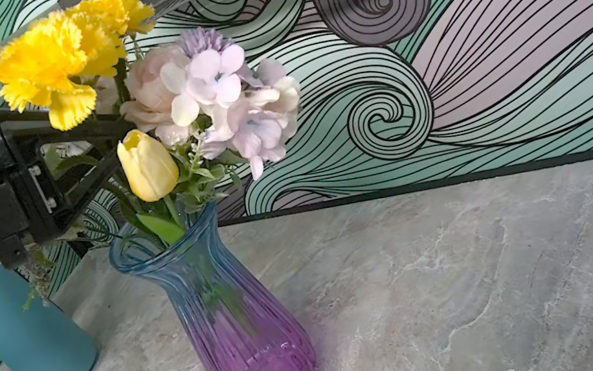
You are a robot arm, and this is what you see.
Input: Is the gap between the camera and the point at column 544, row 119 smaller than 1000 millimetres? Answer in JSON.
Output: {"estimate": true}
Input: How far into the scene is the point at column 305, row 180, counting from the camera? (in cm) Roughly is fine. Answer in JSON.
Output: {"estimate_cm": 71}
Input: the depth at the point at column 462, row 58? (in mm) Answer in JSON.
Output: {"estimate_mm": 553}
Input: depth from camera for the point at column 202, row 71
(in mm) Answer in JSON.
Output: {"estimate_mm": 281}
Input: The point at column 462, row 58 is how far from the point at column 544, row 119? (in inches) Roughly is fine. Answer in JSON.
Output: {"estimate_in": 5}
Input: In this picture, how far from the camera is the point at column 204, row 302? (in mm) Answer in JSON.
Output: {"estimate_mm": 362}
